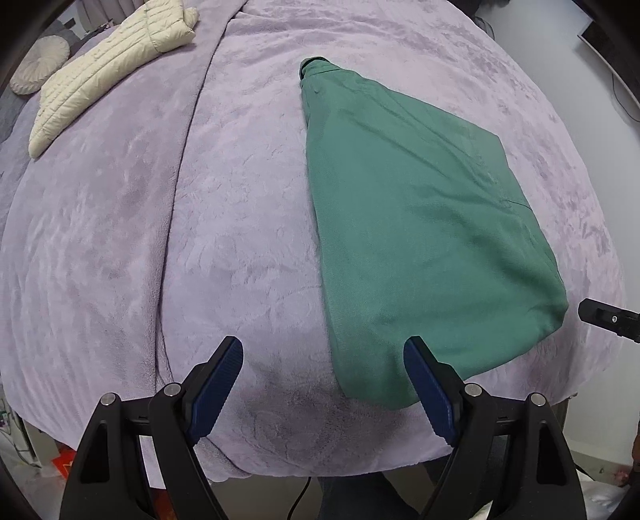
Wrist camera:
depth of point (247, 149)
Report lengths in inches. 9.6 in
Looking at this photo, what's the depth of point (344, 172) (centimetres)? 17.8 cm
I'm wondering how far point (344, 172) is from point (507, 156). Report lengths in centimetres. 29.7 cm
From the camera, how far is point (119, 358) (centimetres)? 16.4 cm
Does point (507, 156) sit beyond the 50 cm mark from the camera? no
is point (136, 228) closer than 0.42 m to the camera yes
